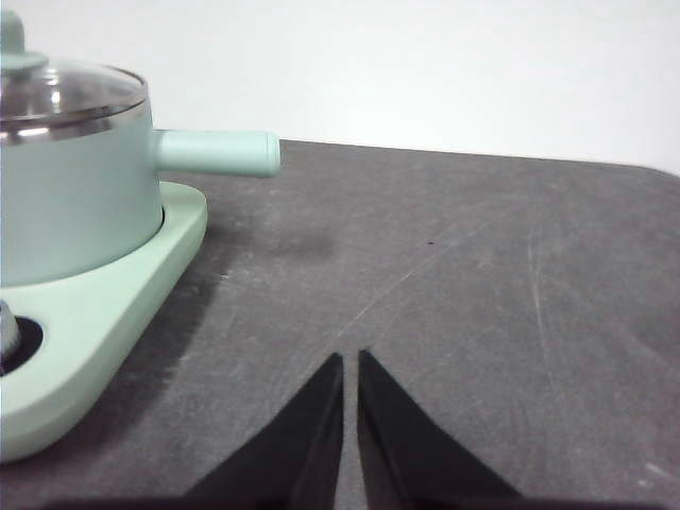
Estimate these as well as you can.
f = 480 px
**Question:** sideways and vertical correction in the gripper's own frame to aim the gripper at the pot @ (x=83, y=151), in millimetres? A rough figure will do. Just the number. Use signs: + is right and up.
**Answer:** -144, 29

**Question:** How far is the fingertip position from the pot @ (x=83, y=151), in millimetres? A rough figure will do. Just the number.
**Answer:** 217

